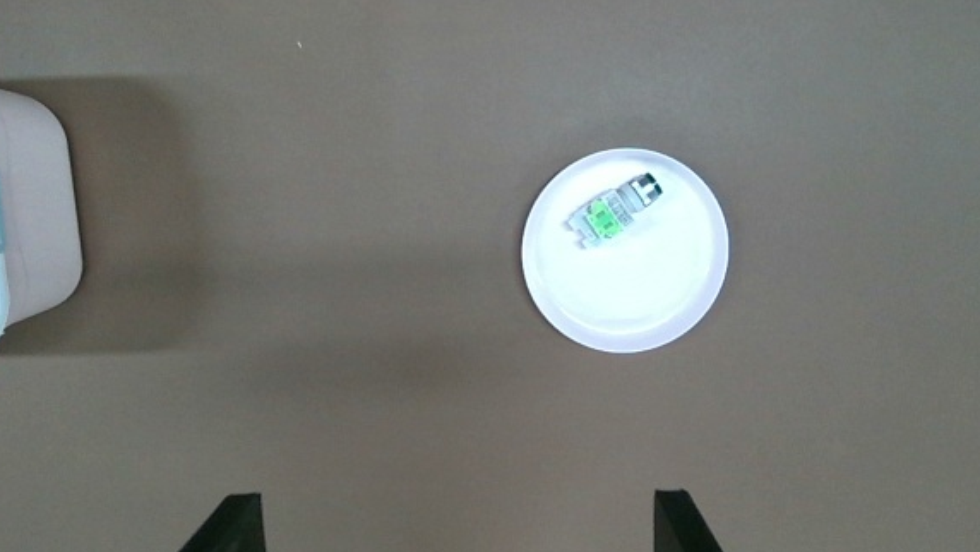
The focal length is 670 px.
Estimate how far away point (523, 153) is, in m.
0.599
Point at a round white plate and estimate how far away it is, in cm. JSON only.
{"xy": [629, 294], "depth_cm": 61.1}
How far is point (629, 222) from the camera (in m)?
0.576
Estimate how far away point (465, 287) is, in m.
0.618
